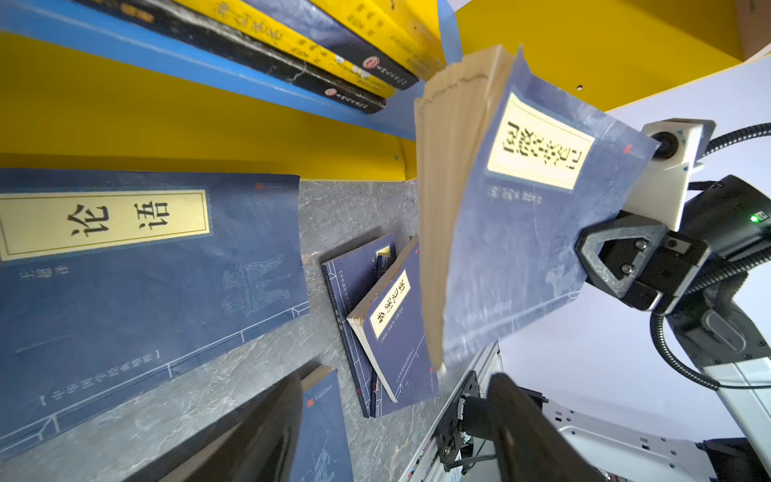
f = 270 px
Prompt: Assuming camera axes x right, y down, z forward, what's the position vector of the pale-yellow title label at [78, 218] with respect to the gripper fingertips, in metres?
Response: (-0.173, -0.061, 0.055)

